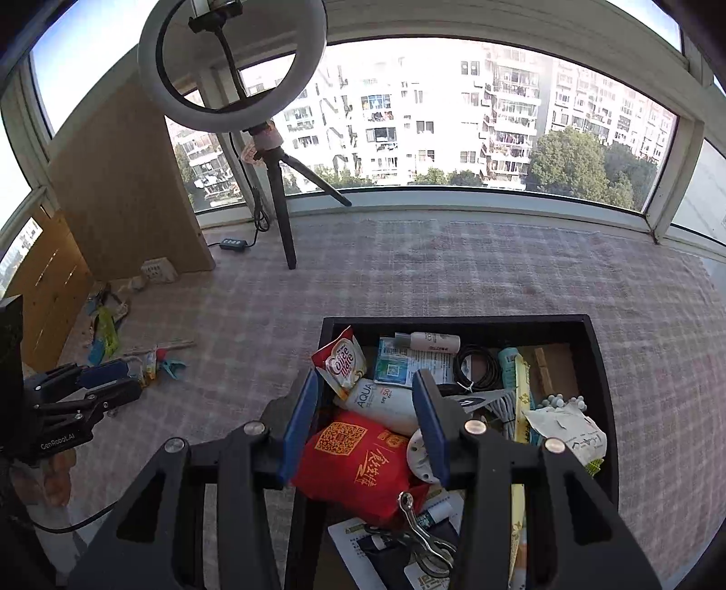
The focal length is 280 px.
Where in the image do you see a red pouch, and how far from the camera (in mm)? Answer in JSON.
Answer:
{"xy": [359, 459], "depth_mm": 197}

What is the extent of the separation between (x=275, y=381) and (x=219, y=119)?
34.1 cm

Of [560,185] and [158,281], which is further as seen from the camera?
[158,281]

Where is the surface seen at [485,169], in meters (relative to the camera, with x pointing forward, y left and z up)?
(0.424, -0.216, 0.236)

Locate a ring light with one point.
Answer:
(232, 64)

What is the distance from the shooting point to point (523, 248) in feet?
1.280

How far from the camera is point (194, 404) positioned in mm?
310

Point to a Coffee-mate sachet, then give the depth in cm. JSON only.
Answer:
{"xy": [343, 363], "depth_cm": 27.8}

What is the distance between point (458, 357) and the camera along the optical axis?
0.287 m

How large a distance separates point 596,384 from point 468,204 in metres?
0.359

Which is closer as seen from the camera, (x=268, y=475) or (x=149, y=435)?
(x=268, y=475)

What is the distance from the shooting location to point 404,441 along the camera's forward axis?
0.773 ft

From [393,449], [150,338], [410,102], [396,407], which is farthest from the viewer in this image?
[150,338]

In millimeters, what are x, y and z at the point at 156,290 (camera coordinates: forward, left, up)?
(462, 431, 25)

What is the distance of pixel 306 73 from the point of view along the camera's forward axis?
22.3 cm

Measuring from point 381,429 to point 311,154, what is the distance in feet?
1.471

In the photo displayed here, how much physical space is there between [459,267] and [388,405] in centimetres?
22.6

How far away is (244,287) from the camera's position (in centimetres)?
42.2

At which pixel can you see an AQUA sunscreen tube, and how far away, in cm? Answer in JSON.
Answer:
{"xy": [386, 402], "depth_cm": 26.0}

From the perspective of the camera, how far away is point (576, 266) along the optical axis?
1.162 feet

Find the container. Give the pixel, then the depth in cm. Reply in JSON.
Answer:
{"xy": [599, 377], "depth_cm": 21.1}

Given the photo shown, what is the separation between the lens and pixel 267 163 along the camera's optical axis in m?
0.338
